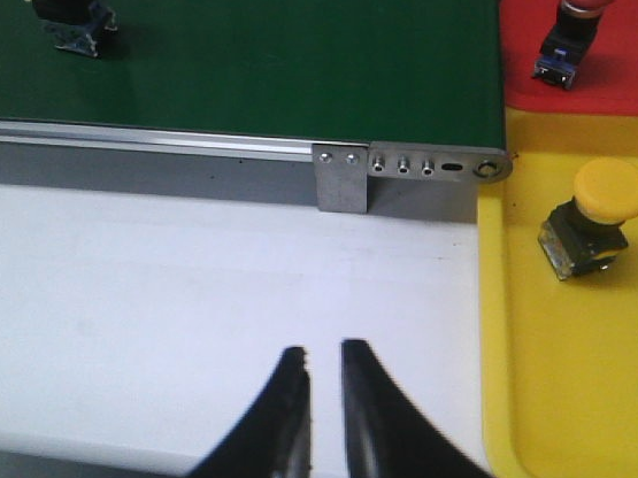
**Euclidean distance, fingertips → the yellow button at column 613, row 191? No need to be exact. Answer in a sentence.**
Distance is 0.23 meters.

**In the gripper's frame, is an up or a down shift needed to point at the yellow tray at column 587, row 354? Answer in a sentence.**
It's down in the gripper's frame.

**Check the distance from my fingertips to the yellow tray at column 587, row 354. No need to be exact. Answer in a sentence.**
I estimate 0.25 meters.

